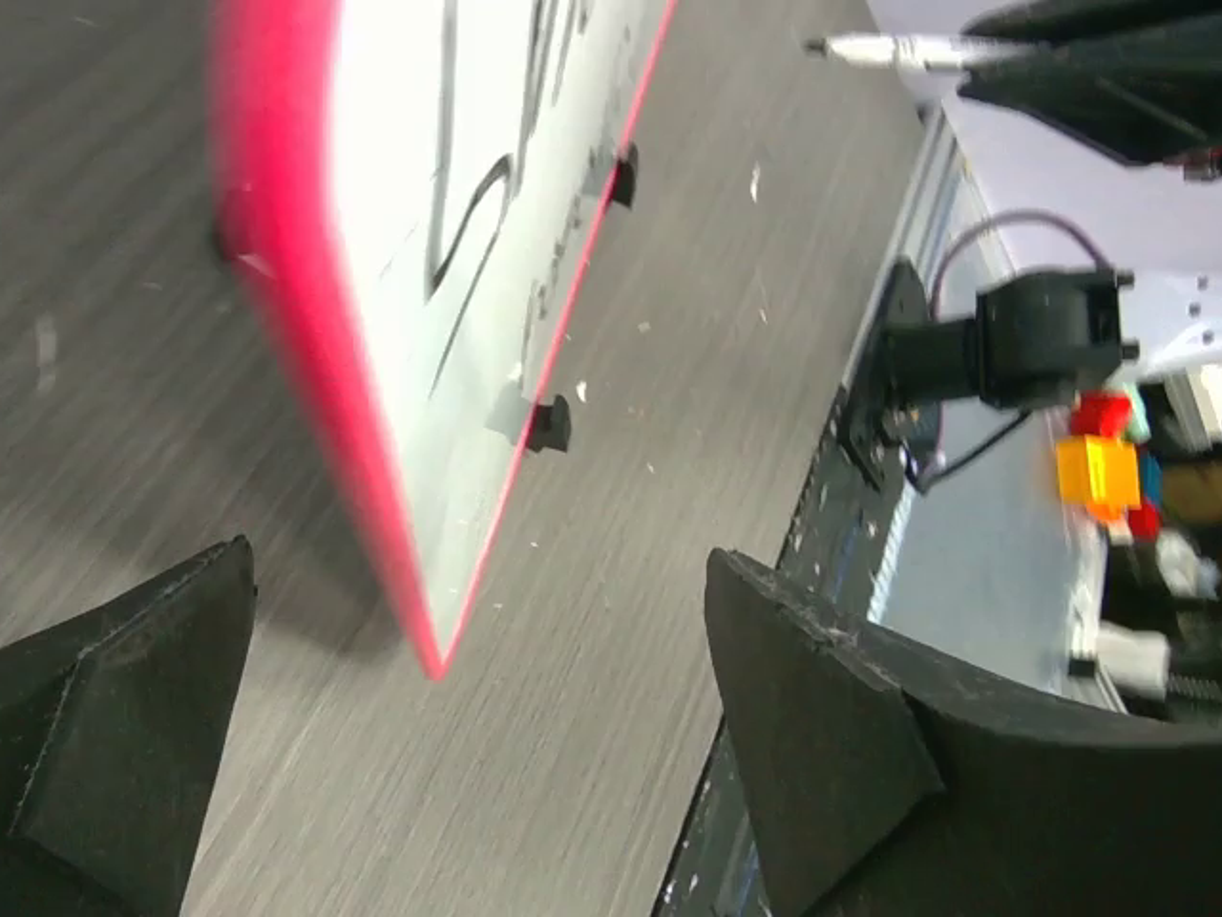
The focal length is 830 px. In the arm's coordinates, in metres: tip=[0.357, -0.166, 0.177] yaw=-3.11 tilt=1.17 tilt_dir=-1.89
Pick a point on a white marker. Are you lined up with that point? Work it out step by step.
White marker: pixel (904, 52)
Going straight down, the gripper lands at: (175, 582)
Error right in the image: about 0.160 m
Error up in the image: about 0.168 m
Image right, in the arm's axes = (cos(yaw), sin(yaw)) = (cos(-3.11), sin(-3.11)) = (-1.000, -0.032)
Image up, in the arm's axes = (-sin(yaw), cos(yaw)) = (0.032, -1.000)
Move = error right * image right + error up * image up = 0.160 * (-1.000, -0.032) + 0.168 * (0.032, -1.000) = (-0.155, -0.173) m
Target = tip + move = (0.357, -0.166) + (-0.155, -0.173) = (0.202, -0.339) m
Length of the move = sqrt((-0.155)^2 + (-0.173)^2) = 0.232 m
Lined up (within 0.02 m)? 0.232 >= 0.02, so no
